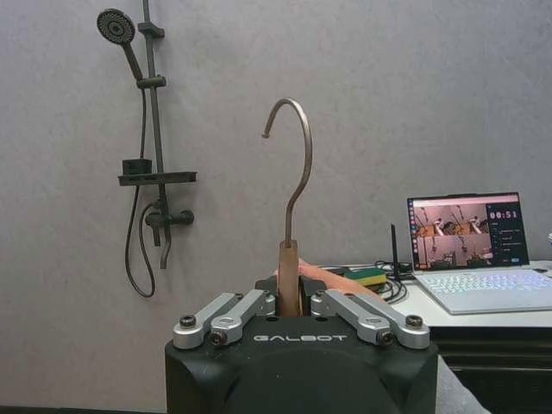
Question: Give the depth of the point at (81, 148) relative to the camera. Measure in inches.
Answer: Around 54.7 inches.

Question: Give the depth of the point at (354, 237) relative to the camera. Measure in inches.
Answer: Around 50.0 inches.

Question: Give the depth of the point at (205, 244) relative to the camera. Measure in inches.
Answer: Around 53.5 inches.

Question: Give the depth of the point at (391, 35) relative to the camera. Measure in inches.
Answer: Around 45.8 inches.

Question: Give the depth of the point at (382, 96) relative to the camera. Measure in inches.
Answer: Around 47.0 inches.

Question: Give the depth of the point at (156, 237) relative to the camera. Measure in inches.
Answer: Around 49.3 inches.

